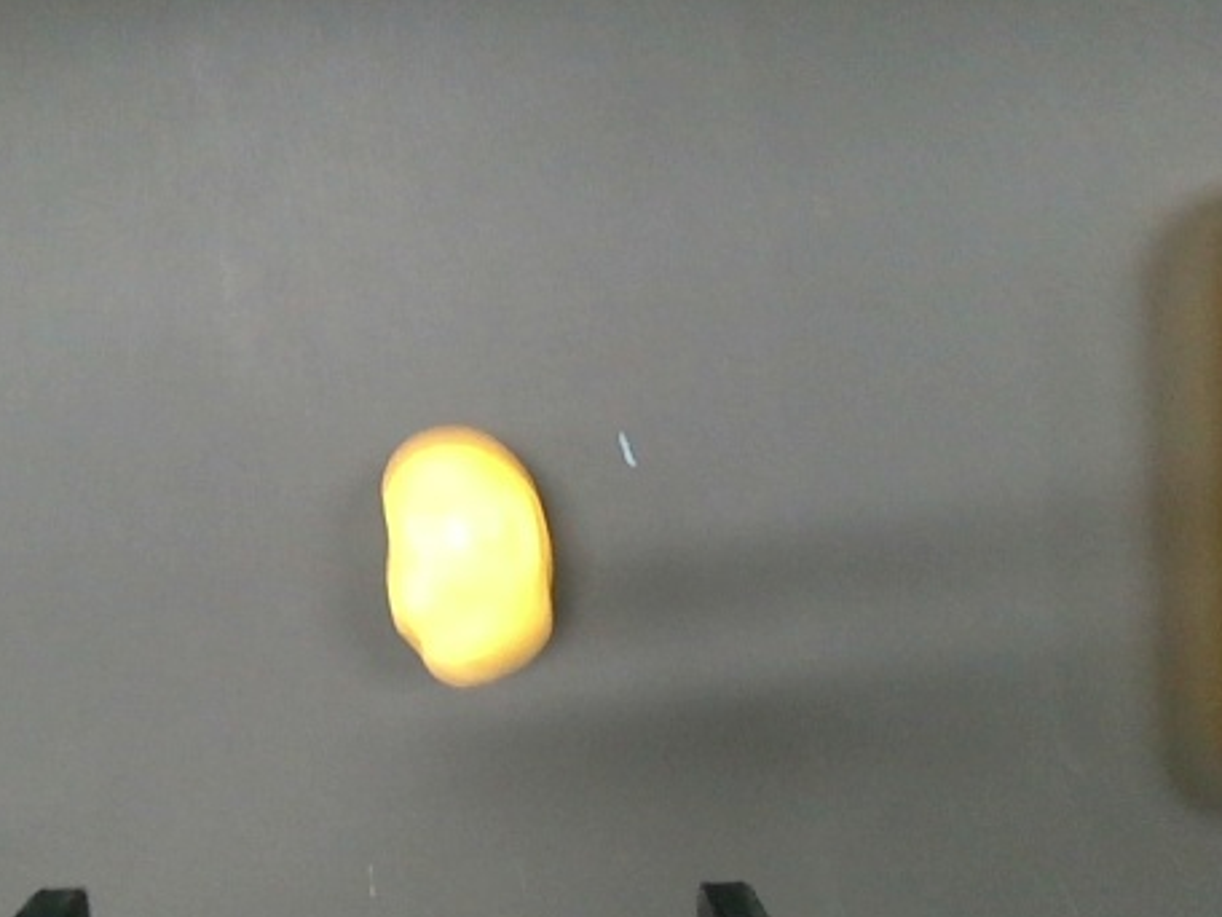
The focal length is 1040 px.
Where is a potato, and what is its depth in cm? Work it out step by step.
Location: (467, 559)
Edges: (462, 428), (476, 685)
Size in pixels = sqrt((476 - 462)^2 + (685 - 428)^2) = 257 px
True size: about 10.3 cm
Depth = focal length * true size / size in pixels = 1040 * 10.3 / 257 = 41.7 cm
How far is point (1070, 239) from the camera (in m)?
0.405
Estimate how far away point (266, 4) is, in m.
0.402
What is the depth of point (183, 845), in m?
0.468
